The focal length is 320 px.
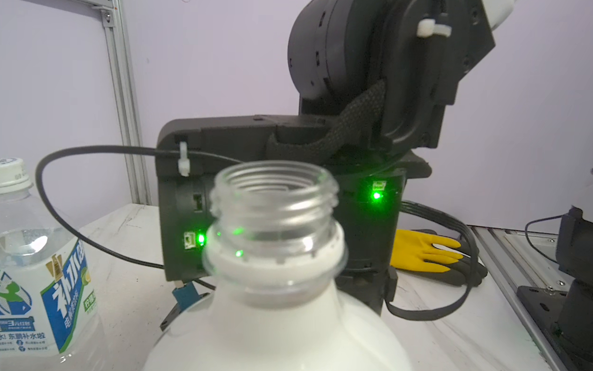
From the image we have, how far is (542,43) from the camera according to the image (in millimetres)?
562

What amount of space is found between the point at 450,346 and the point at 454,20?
0.33m

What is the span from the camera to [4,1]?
1.555 ft

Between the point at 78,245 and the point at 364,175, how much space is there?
23.0cm

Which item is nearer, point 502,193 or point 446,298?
point 446,298

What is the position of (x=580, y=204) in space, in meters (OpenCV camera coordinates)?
(0.261, 0.018, 0.306)

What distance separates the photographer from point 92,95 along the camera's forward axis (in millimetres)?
636

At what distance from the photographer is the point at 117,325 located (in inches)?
13.52

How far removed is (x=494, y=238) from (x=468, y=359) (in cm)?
34.6

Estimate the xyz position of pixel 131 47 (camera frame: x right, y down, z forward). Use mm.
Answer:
(-351, -269, 685)

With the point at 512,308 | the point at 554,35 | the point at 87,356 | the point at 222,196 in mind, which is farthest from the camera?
the point at 554,35

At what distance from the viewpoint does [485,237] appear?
60.9 cm

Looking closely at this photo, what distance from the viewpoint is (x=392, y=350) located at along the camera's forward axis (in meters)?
0.08

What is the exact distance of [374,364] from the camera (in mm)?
69

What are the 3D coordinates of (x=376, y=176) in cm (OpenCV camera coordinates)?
(3.7, -0.3, 15.2)

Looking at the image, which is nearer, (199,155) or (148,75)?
(199,155)

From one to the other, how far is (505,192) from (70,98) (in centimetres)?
83.6

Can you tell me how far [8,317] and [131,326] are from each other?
0.15m

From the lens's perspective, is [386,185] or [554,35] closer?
[386,185]

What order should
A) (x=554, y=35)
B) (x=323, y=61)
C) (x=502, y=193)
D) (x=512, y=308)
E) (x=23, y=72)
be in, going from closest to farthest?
(x=323, y=61)
(x=512, y=308)
(x=23, y=72)
(x=554, y=35)
(x=502, y=193)

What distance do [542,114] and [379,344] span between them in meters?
0.67

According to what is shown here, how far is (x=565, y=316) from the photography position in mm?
343

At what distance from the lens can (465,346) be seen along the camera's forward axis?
34.3 cm
